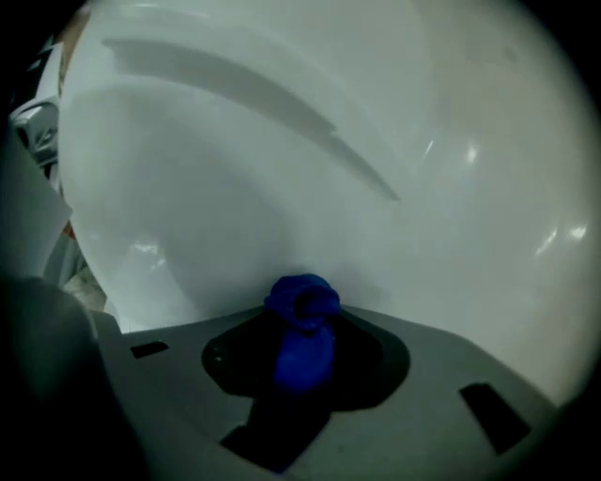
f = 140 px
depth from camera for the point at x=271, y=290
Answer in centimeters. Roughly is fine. 10 cm.
